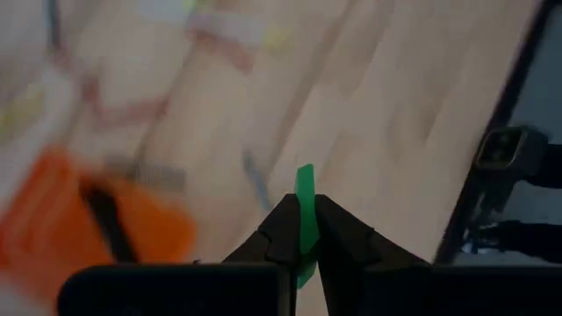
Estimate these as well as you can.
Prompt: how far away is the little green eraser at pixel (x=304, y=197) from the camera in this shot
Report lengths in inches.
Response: Estimated at 3.9in.

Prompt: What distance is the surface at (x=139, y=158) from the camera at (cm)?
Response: Roughly 30.0cm from the viewpoint.

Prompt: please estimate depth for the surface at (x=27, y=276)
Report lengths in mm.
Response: The surface at (x=27, y=276) sits about 286mm away.

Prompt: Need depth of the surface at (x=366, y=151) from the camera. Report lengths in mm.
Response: 311mm, roughly.

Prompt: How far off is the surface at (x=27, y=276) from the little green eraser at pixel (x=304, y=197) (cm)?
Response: Approximately 34.2cm.

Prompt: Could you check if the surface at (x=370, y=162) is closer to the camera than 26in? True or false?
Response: true

